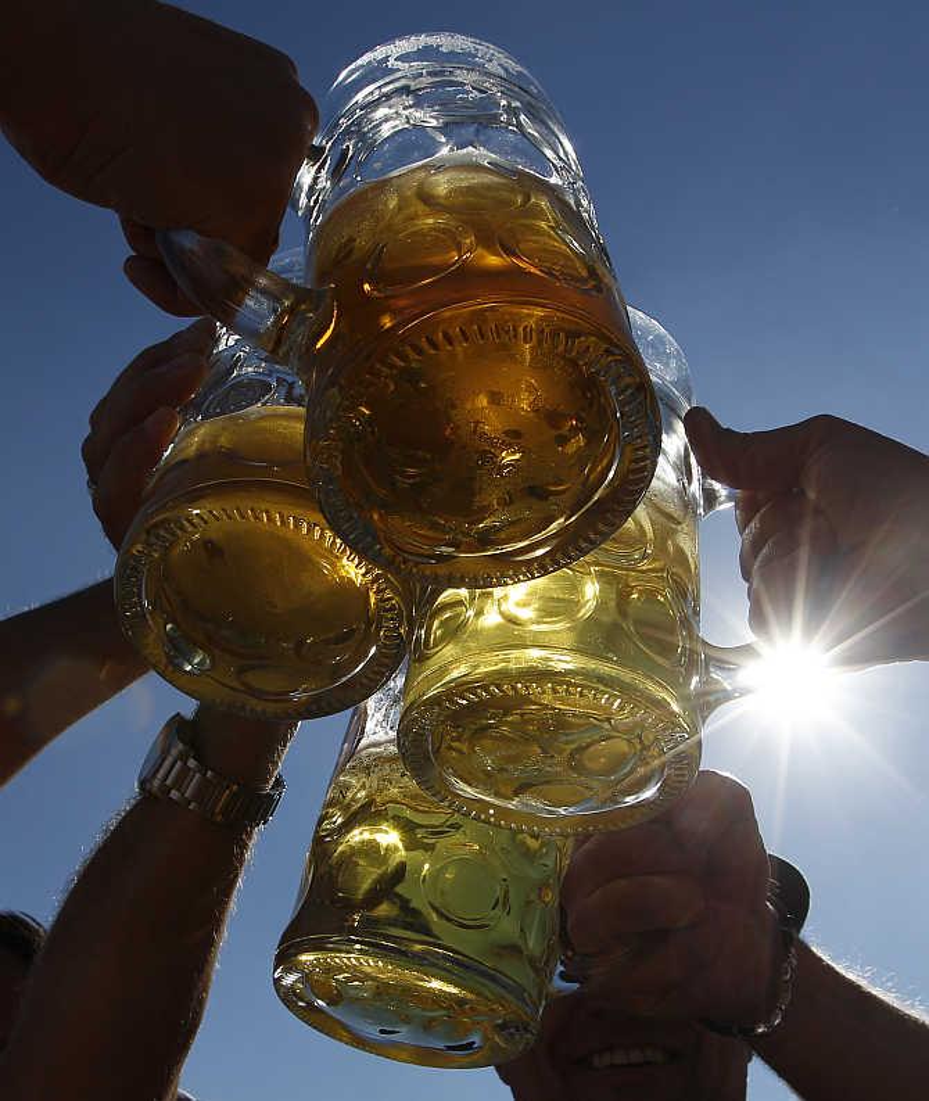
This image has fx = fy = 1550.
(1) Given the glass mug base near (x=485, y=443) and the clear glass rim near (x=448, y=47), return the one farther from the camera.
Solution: The clear glass rim.
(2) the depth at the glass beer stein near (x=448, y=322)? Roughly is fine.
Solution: 0.44m.
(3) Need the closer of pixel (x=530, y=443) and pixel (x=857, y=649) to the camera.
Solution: Pixel (x=530, y=443).
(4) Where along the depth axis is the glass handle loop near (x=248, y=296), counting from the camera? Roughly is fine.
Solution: 0.48m.
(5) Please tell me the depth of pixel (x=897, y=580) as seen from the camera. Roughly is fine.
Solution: 0.65m.
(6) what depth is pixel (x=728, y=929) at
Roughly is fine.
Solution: 0.67m.
